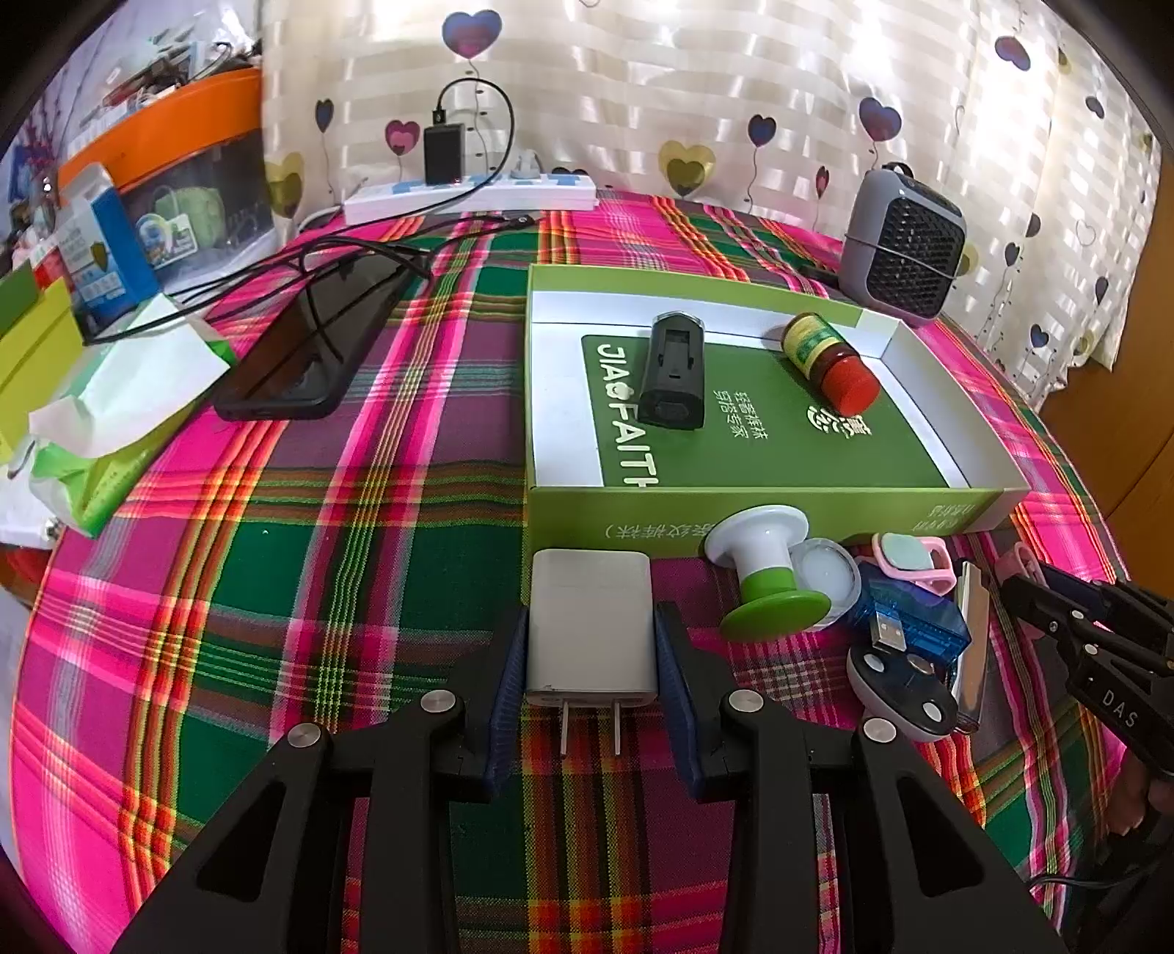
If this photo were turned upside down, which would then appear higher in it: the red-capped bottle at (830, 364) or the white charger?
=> the white charger
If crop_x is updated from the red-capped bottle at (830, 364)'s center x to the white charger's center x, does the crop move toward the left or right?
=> left
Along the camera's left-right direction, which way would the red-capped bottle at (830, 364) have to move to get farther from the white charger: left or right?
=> right
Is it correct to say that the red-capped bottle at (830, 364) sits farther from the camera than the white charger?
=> yes
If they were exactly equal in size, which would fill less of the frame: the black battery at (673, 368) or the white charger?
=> the black battery
